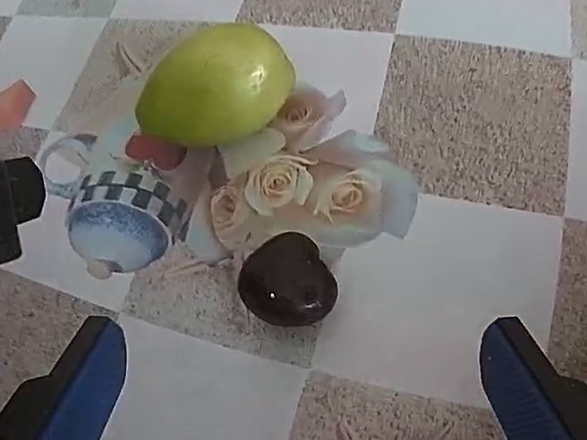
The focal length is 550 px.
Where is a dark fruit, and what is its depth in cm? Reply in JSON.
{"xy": [284, 281], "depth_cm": 14.8}
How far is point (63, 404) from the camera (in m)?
0.08
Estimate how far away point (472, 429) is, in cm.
13.6
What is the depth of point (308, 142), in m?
0.19
